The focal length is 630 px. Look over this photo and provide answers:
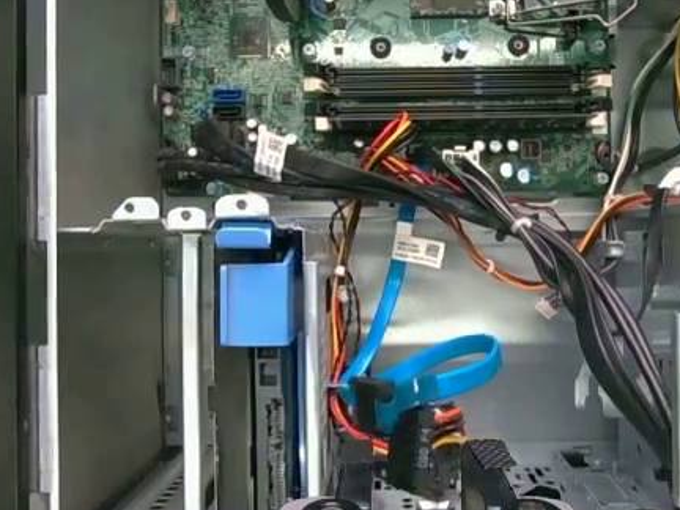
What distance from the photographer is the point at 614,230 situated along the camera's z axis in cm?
30.7

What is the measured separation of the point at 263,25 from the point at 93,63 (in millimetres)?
112

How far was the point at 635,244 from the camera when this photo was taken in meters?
0.297

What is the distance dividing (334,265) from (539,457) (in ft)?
0.544

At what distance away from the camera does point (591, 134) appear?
32.9 centimetres

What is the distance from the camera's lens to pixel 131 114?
300mm

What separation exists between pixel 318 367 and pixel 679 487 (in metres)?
0.120

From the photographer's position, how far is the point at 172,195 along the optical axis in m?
0.353

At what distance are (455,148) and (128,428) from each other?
0.207 m

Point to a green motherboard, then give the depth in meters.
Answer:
(402, 3), 0.334 meters

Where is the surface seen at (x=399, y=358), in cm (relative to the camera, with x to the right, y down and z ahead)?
(3.4, 5.8, 35.6)

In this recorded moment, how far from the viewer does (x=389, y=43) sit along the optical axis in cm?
33.4

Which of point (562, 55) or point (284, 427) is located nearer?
point (284, 427)

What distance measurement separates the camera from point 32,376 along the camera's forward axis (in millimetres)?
195

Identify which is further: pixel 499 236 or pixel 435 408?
pixel 499 236

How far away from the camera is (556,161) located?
33.0 cm

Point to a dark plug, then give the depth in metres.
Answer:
(416,452), 0.175 metres

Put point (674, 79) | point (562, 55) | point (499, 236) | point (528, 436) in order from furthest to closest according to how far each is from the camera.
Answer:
point (528, 436), point (562, 55), point (674, 79), point (499, 236)

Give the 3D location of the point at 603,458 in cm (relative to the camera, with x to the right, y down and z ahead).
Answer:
(14.6, 11.3, 34.0)
